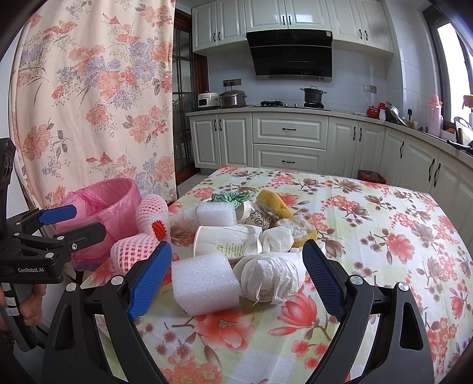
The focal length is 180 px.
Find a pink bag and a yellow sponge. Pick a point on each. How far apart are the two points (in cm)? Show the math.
Pink bag: pixel (117, 207), depth ≈ 29.8 cm
Yellow sponge: pixel (268, 200), depth ≈ 31.1 cm
Offset across the image ≈ 28.6 cm
Depth offset = 31.1 − 29.8 = 1.3 cm
Total distance = √(offset across the image² + depth offset²) = √(28.6² + 1.3²) = 28.6 cm
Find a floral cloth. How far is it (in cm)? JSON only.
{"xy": [388, 235], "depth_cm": 27.1}
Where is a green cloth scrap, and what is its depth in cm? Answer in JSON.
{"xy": [233, 196], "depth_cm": 30.2}
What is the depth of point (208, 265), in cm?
19.2
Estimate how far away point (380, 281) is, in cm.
19.1
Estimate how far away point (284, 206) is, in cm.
31.8
